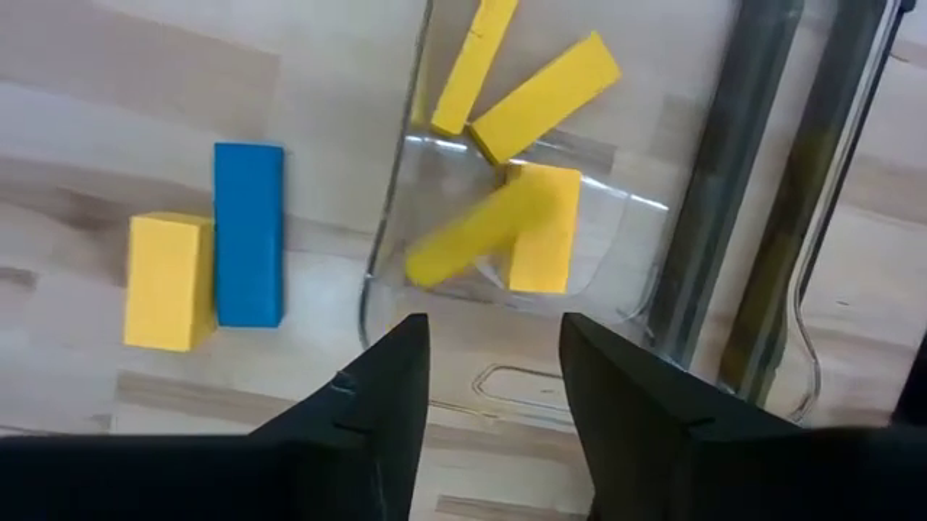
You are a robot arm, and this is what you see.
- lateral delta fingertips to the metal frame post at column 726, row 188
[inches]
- right 5 in
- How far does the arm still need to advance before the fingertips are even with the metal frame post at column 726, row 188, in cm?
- roughly 16 cm
